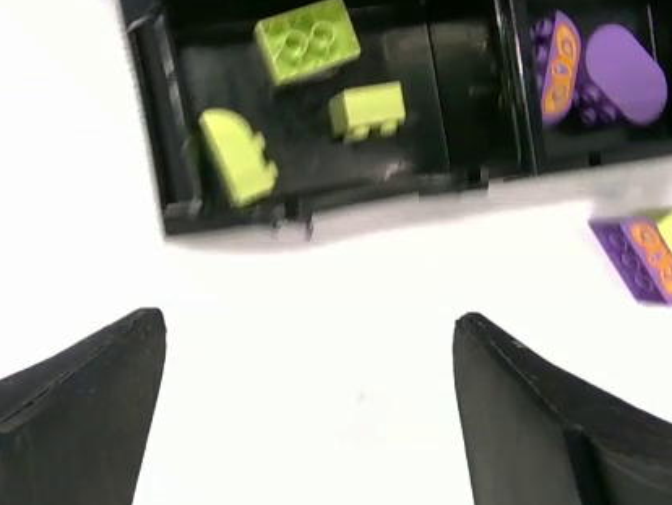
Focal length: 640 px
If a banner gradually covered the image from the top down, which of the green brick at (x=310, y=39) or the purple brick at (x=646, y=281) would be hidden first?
The green brick
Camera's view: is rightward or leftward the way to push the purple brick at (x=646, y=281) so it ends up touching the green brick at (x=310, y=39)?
Leftward
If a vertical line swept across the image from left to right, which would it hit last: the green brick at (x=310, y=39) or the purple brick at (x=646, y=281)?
The purple brick
